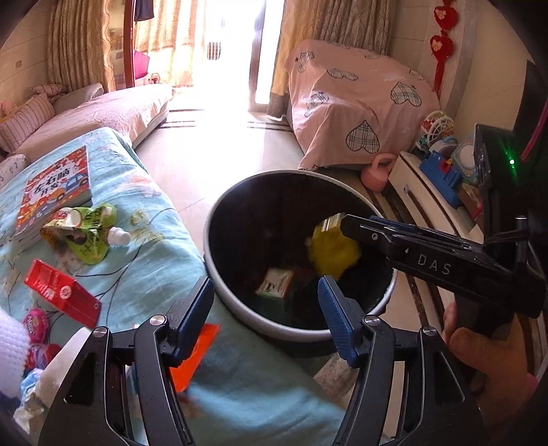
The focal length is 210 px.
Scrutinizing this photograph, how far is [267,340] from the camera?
15.1 centimetres

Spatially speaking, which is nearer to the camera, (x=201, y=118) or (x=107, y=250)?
(x=107, y=250)

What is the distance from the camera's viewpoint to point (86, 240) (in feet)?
0.578

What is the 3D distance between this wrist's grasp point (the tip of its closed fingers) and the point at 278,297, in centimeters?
11.3

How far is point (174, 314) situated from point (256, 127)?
5.930 ft

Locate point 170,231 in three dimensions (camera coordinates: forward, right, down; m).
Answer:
(0.213, -0.100, 0.007)

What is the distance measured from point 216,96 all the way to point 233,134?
1.284m

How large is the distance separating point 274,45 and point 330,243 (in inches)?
80.86

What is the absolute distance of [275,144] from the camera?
147.7cm

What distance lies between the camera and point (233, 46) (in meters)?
2.254

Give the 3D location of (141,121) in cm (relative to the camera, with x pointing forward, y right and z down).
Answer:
(110.5, -80.9, -68.3)

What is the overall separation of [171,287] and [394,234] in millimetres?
179

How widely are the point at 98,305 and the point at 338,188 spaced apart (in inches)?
11.98

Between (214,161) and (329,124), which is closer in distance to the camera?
(329,124)

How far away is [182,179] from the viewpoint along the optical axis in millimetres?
1088

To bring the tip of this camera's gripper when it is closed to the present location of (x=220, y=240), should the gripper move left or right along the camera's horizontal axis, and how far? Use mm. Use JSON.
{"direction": "left", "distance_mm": 45}

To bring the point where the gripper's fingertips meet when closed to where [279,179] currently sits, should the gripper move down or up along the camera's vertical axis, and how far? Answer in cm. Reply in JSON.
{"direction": "up", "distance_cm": 9.3}

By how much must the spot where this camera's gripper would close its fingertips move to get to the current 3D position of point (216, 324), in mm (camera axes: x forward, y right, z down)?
(14, -35, 40)

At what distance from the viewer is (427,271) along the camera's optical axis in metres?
0.089

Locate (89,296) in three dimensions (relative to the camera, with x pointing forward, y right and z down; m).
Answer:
(0.132, -0.154, 0.063)

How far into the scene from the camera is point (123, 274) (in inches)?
6.71

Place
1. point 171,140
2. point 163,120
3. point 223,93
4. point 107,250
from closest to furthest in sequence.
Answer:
point 107,250 < point 171,140 < point 163,120 < point 223,93

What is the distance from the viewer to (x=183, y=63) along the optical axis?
2377 mm

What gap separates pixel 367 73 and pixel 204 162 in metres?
1.195

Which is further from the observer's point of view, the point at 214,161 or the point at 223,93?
the point at 223,93

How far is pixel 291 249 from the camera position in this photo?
0.326 m

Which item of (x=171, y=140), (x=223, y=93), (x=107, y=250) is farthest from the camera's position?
(x=223, y=93)
